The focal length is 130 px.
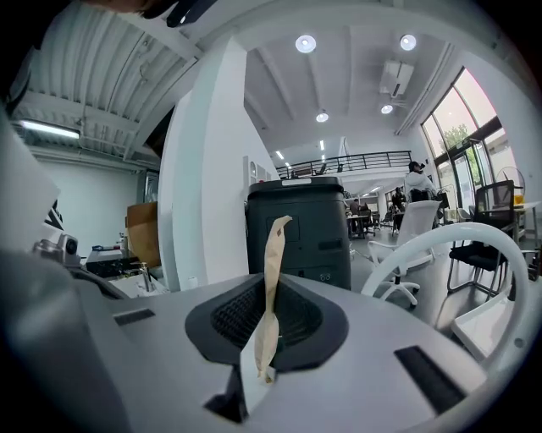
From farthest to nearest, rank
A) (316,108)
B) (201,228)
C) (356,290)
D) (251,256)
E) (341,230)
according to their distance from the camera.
(316,108)
(356,290)
(251,256)
(341,230)
(201,228)

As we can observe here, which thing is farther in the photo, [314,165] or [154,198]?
[314,165]

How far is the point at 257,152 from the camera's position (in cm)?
253.2

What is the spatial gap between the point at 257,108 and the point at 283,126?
4.495 ft

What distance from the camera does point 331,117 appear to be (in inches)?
163.71

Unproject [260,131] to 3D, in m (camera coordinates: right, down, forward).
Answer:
(-0.495, -3.820, 5.395)

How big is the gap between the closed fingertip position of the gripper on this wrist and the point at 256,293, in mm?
20

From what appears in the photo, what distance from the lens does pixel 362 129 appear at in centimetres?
406.4

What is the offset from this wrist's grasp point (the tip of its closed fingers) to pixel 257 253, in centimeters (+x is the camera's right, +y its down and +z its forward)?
(-5.8, 14.7, 51.0)

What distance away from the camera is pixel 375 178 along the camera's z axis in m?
4.08

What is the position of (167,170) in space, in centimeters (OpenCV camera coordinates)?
(-102.1, -42.0, 102.5)

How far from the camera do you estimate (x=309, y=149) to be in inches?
215.31

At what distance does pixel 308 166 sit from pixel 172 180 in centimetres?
566.7

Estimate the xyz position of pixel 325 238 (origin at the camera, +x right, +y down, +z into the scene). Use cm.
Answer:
(25.4, 12.1, 56.3)

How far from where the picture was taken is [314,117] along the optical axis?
435.8 cm

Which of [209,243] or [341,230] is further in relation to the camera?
[341,230]

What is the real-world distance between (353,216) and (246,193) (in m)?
4.36

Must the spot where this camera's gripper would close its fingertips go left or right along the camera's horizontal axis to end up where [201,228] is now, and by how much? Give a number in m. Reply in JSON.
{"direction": "left", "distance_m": 0.211}

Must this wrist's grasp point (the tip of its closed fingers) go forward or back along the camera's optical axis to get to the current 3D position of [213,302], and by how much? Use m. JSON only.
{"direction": "back", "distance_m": 0.048}

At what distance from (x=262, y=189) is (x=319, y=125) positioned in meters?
5.77

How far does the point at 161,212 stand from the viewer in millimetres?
971

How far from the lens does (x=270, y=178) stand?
113.52 inches

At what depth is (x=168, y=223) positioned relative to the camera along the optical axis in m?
1.01

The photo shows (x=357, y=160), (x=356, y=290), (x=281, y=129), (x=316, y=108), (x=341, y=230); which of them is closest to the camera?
(x=341, y=230)

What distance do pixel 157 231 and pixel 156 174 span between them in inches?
46.02

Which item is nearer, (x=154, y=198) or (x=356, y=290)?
(x=356, y=290)

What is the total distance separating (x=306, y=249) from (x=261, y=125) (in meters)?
5.99
